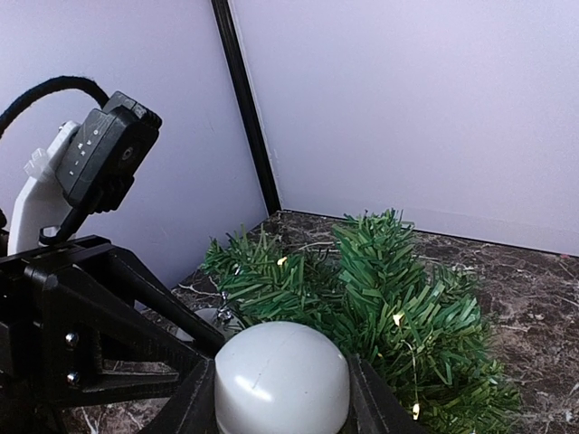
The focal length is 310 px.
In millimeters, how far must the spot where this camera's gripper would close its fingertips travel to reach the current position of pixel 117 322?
69

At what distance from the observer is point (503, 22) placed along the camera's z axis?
0.339 m

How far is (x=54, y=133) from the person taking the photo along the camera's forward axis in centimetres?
44.5

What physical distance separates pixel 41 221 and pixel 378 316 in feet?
0.544

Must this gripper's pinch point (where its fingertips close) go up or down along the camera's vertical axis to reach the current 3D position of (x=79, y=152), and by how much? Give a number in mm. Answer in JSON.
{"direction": "up", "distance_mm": 79}

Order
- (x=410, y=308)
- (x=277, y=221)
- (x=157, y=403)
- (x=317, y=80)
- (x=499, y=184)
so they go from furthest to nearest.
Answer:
(x=277, y=221)
(x=317, y=80)
(x=499, y=184)
(x=410, y=308)
(x=157, y=403)

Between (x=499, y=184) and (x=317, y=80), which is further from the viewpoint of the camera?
(x=317, y=80)

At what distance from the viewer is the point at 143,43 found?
21.36 inches

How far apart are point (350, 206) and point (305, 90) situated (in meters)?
0.291

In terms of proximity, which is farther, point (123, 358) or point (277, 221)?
point (277, 221)

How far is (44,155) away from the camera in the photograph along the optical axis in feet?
0.342

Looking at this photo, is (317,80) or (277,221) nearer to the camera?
(317,80)

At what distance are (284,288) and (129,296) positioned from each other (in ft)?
0.271

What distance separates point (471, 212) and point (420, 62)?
304 millimetres

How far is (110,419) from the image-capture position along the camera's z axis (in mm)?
340

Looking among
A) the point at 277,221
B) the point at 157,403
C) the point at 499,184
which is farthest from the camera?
the point at 277,221

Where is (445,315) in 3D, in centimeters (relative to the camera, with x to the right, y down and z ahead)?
(7.2, 4.2, 11.8)

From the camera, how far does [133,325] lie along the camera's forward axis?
0.367ft

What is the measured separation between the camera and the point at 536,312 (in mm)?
335

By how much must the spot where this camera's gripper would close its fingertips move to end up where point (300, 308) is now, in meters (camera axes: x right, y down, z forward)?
(0.010, -0.006, 0.059)

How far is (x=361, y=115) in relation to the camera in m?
0.600

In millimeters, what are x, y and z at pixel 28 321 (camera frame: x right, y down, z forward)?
(-106, 43, 95)

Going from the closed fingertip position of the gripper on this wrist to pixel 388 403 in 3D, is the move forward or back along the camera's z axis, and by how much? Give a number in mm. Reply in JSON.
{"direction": "back", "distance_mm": 28}

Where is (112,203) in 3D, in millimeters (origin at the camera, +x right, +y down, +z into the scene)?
(-81, -7, 134)

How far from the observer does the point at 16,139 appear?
391mm

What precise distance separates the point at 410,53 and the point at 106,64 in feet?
1.896

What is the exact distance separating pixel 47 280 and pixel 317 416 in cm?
10.8
